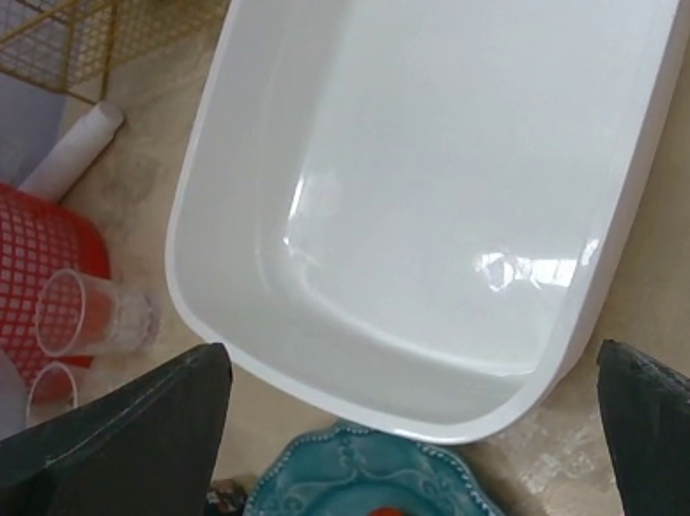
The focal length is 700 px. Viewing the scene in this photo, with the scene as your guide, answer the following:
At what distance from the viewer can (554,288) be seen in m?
0.353

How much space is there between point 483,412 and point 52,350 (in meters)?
0.359

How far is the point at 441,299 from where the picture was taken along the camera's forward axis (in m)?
0.396

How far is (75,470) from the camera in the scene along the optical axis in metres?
0.087

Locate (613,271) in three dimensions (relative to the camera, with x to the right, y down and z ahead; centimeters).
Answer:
(12.5, 0.6, 31.3)

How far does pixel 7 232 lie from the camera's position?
545 millimetres

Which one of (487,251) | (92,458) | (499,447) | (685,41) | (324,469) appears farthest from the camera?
(324,469)

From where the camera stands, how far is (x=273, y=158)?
1.554 ft

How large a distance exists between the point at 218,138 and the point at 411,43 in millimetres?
137

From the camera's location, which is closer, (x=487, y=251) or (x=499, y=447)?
(x=499, y=447)

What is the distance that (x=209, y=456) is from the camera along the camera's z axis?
0.139 meters

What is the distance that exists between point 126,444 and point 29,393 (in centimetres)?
48.6

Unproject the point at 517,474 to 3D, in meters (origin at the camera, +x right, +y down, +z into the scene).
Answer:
(0.089, 0.112, 0.349)

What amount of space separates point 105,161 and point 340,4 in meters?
0.295

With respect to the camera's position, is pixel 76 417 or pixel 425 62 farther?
pixel 425 62

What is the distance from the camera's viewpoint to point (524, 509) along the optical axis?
0.343 metres

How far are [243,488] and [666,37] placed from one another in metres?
0.371

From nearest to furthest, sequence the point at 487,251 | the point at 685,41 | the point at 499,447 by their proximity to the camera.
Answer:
the point at 685,41 < the point at 499,447 < the point at 487,251

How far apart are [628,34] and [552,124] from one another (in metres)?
0.060

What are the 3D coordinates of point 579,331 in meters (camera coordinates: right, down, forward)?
(0.095, 0.030, 0.275)

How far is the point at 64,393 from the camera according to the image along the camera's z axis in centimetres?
53.5

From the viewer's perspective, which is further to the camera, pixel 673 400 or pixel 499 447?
pixel 499 447

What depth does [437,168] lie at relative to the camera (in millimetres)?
417
